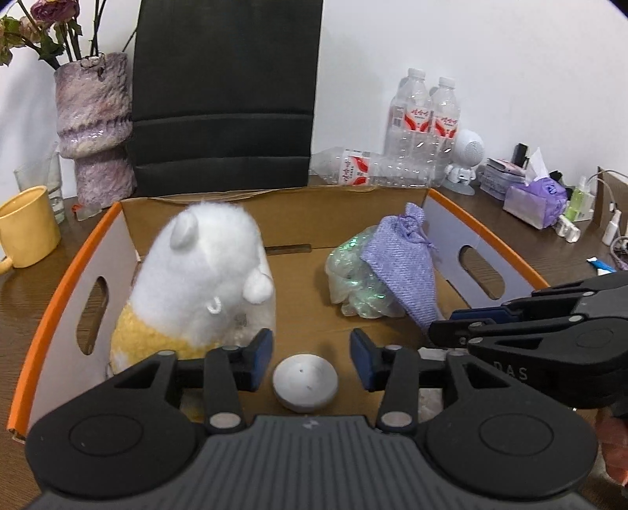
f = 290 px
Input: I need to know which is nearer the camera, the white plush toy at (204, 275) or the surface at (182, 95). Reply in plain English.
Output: The closer one is the white plush toy at (204, 275).
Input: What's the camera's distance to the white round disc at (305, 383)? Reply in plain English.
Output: Roughly 17.0 cm.
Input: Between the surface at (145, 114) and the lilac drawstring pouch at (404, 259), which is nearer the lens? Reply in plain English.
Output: That would be the lilac drawstring pouch at (404, 259).
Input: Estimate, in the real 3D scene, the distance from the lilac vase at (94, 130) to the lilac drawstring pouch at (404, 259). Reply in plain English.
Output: They're about 42.4 cm apart.
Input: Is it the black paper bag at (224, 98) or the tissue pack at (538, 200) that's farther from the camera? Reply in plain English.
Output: Looks like the tissue pack.
